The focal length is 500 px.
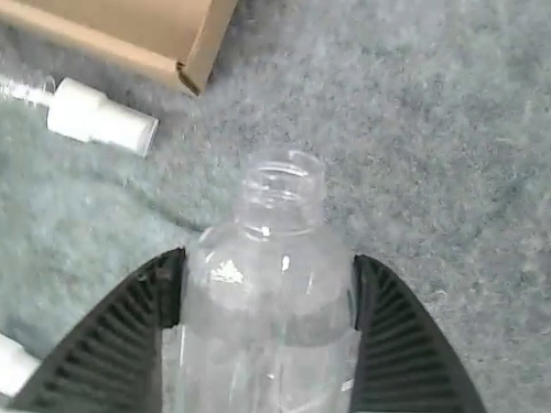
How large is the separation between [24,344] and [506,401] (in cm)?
22.0

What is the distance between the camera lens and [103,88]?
0.711 ft

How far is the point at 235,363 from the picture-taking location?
0.15m

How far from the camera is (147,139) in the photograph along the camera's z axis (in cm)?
21.7

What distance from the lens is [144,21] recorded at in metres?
0.22

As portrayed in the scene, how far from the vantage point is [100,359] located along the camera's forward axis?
93mm

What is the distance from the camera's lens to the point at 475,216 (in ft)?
0.72

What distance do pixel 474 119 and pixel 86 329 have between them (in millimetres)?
181

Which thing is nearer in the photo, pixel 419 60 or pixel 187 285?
pixel 187 285

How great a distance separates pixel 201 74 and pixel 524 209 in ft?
0.49

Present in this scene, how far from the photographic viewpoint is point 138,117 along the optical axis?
0.21m

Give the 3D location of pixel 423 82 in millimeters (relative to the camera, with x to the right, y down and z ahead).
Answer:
(64, -54, 214)

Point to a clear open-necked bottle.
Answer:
(273, 303)

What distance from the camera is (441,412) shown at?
0.08 m

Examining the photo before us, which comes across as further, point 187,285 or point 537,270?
point 537,270

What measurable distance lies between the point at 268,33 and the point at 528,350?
0.18 m

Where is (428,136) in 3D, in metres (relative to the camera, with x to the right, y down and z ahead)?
(0.066, -0.031, 0.217)
